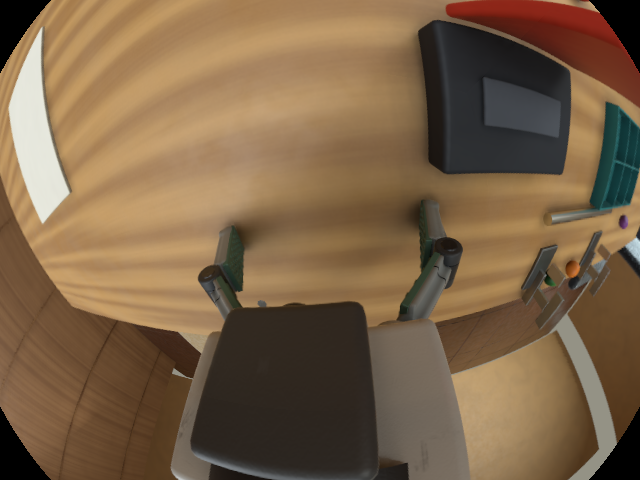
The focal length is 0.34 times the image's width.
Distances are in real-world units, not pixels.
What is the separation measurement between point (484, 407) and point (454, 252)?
3984 mm

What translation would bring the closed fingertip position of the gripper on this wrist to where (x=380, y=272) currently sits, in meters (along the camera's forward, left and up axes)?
(0.025, -0.048, -0.039)

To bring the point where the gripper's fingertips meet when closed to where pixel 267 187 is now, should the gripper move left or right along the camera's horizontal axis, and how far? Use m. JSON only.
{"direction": "left", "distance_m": 0.040}

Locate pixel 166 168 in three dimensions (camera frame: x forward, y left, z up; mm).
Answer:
(131, 117, 54)

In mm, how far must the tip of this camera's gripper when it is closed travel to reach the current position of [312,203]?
20

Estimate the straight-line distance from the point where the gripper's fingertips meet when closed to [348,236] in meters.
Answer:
0.019

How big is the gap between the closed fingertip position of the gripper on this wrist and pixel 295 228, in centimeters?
2.3

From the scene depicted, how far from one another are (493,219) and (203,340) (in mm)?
1148

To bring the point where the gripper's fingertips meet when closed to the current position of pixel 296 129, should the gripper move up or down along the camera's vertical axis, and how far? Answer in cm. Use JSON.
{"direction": "up", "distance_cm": 5.5}

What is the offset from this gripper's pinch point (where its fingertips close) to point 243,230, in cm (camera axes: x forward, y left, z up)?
(0.4, 6.4, -0.4)

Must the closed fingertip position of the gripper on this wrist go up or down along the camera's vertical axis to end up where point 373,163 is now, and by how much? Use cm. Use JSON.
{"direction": "up", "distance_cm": 3.8}

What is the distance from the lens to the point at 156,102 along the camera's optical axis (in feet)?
0.329

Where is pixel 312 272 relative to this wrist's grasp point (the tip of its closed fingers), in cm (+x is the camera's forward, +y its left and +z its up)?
(2.7, 1.1, -3.9)

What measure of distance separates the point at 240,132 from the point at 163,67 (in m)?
0.081

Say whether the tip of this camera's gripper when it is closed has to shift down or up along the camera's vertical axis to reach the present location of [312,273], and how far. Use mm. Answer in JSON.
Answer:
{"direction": "down", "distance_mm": 40}

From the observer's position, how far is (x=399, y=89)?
0.329 ft

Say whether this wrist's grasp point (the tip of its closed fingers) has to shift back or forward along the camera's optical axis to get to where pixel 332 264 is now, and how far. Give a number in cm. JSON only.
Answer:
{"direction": "forward", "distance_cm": 2.1}

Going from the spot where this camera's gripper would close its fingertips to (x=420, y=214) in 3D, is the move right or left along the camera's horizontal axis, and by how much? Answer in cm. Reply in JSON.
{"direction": "right", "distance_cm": 6.7}

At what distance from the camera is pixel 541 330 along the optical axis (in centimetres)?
205.0

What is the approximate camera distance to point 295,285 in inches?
7.70
